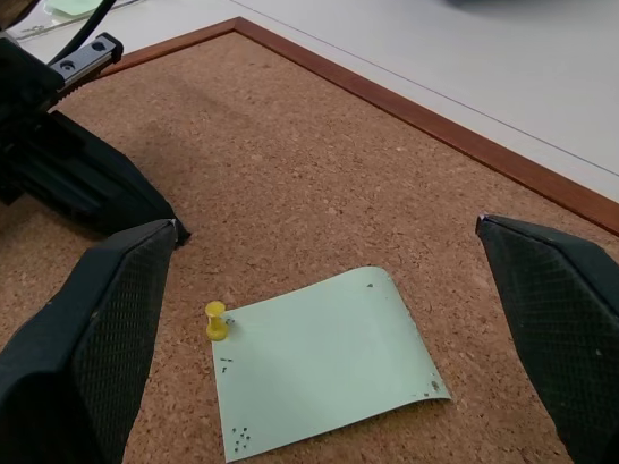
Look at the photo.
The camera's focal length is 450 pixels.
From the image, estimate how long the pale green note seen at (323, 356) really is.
7.0 centimetres
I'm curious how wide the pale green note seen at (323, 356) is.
4.9 centimetres
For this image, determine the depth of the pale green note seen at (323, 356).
14.9 centimetres
